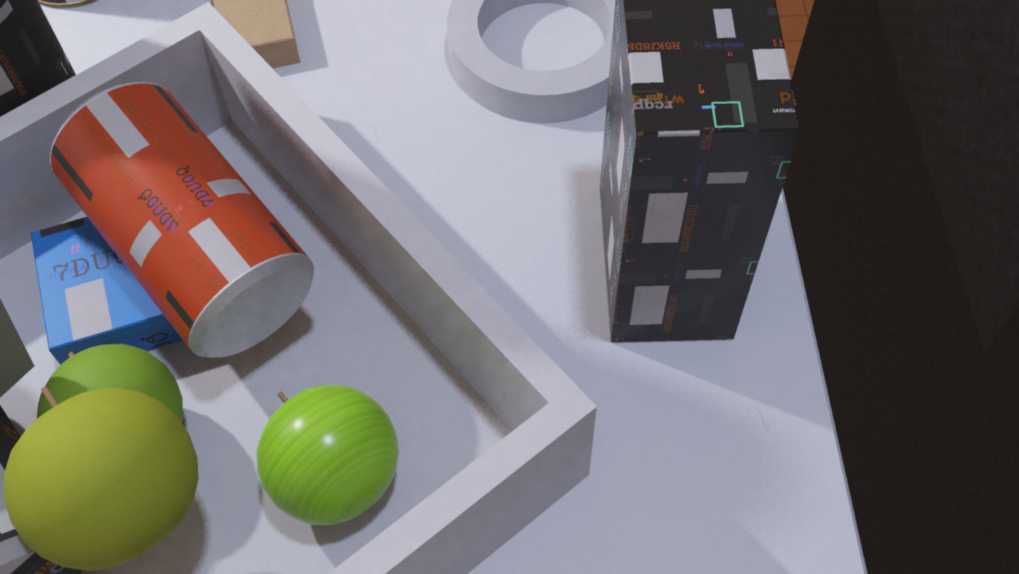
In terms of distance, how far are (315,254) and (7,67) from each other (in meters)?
0.17

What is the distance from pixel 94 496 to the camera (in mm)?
399

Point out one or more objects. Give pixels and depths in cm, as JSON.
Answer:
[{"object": "box", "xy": [691, 162], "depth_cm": 42.8}]

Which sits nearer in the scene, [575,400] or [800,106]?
[575,400]

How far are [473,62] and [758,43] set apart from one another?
8.67 inches

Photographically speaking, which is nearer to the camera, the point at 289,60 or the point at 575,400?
the point at 575,400

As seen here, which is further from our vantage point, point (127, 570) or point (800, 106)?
point (800, 106)

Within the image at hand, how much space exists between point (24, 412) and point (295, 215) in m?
0.17

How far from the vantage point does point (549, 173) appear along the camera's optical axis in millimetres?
607

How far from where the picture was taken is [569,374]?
0.54 metres

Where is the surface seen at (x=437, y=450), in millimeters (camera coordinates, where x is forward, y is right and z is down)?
(522, -34, 77)

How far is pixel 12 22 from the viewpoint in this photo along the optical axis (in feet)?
1.71

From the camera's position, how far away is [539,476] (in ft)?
1.53

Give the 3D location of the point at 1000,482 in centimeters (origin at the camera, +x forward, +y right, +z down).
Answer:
(64.8, 28.6, 11.4)

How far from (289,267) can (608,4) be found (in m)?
0.27

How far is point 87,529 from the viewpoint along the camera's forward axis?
0.40m

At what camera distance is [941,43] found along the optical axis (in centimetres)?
69.9

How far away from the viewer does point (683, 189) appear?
0.44 meters
